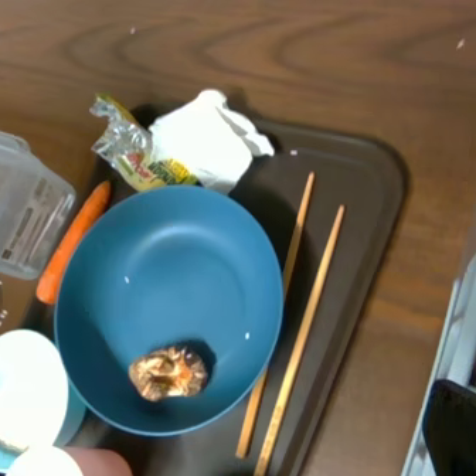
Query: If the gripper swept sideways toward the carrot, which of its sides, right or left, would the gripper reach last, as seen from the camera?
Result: left
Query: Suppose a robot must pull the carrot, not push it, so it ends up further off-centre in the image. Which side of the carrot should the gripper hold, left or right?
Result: left
